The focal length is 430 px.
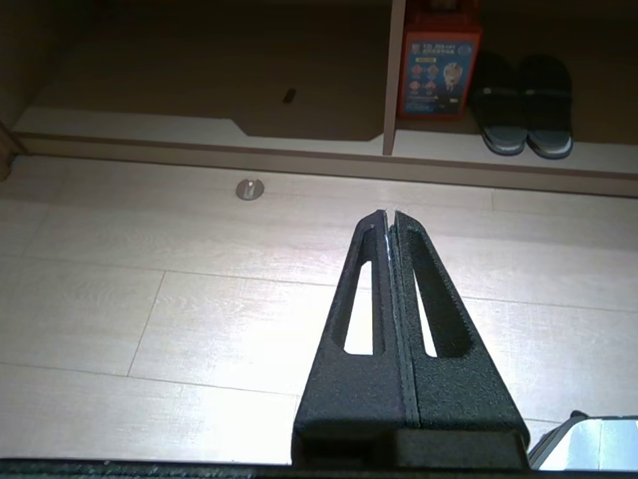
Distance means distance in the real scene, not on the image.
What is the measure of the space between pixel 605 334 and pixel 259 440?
0.60 metres

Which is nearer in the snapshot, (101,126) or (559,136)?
(559,136)

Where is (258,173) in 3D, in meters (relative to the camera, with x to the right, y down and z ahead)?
(-0.126, -0.140, 0.931)

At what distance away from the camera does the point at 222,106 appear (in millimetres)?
943

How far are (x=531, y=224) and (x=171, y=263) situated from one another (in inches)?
27.53

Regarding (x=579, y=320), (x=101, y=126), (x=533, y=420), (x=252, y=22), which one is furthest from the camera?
(x=252, y=22)

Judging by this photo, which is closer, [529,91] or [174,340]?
[174,340]

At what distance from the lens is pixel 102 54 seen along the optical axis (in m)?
1.05

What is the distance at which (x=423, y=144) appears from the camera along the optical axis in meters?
0.85

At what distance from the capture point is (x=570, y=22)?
1001mm

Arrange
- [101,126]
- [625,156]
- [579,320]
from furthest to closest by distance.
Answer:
[101,126] → [625,156] → [579,320]

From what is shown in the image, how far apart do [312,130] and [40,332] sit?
0.62m

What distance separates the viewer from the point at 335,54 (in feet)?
3.29

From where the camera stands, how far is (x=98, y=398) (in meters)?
0.72

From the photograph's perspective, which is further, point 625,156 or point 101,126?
point 101,126

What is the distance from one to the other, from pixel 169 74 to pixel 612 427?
103.3cm

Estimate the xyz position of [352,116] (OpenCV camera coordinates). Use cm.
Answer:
(7.2, -25.7, 90.0)

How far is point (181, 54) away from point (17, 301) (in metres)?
0.63

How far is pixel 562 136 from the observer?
0.80 m

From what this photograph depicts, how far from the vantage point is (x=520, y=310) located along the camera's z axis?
736mm

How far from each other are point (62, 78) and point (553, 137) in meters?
1.06

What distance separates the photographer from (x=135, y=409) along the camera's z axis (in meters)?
0.70

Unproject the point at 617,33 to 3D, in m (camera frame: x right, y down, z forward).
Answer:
(0.707, -0.488, 0.971)
